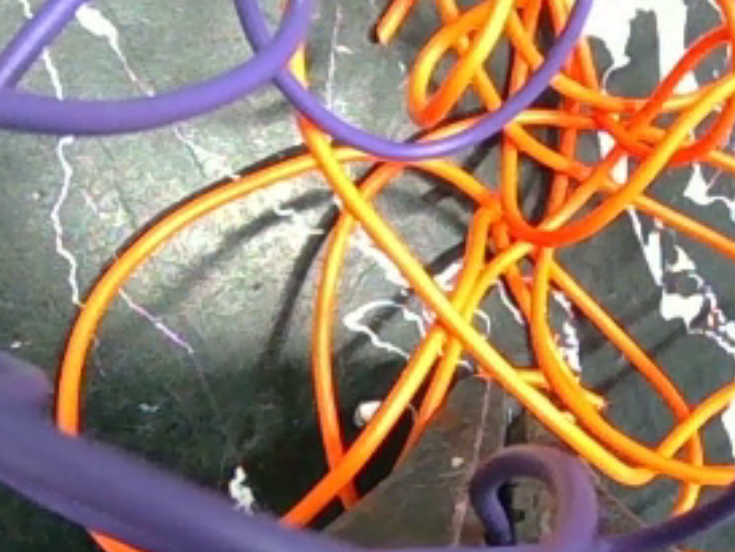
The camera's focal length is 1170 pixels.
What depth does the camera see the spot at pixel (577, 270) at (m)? 0.155 m
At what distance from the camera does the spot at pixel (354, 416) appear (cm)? 14.3 cm
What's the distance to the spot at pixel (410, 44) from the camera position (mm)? 138 mm
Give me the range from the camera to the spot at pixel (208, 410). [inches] 5.3 in
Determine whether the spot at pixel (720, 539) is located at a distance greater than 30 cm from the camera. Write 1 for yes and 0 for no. 0
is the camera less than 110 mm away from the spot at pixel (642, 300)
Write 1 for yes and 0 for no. 0
